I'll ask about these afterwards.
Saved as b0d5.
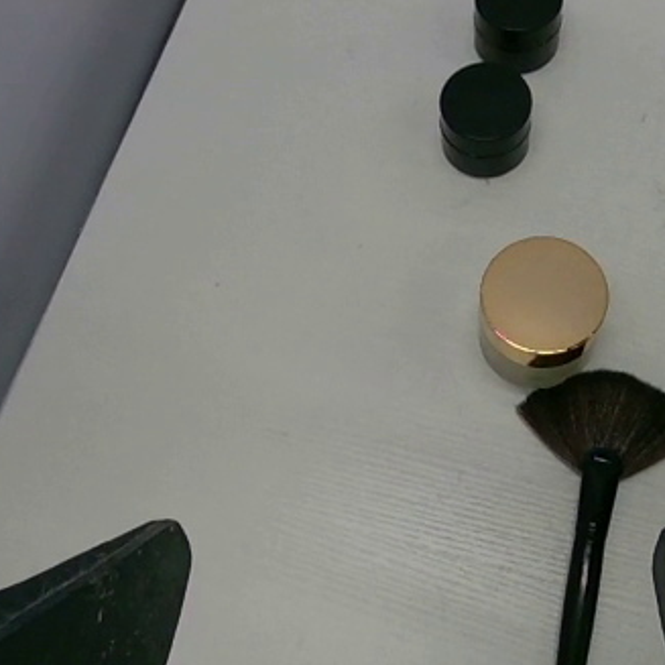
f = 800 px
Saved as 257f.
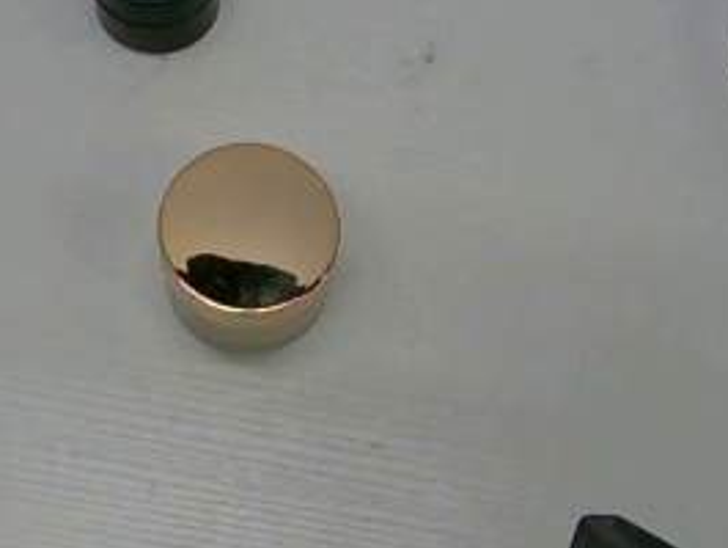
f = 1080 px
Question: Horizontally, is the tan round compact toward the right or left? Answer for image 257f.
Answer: left

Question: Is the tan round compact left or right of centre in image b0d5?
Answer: right

